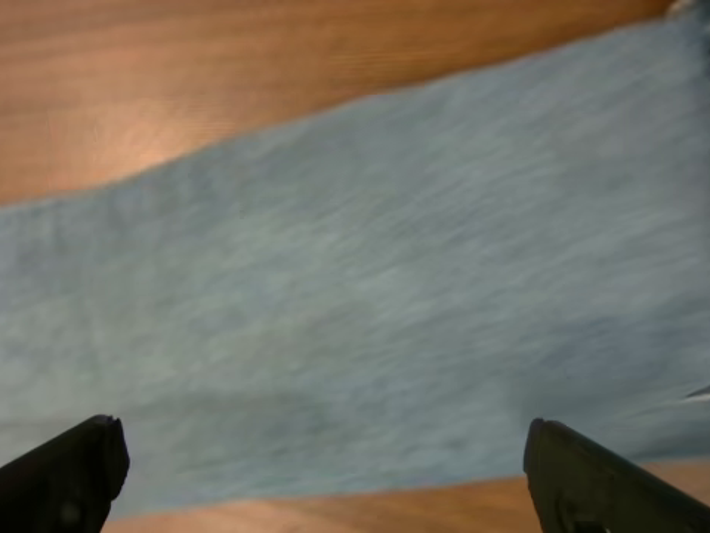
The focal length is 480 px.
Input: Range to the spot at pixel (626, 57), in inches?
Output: 7.3 in
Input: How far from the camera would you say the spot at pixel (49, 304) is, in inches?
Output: 10.2 in
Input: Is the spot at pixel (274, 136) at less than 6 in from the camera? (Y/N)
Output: N
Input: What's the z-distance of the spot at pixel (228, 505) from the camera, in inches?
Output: 9.1 in
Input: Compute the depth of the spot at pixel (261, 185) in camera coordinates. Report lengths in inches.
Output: 8.8 in
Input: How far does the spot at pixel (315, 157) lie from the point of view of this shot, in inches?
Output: 8.5 in
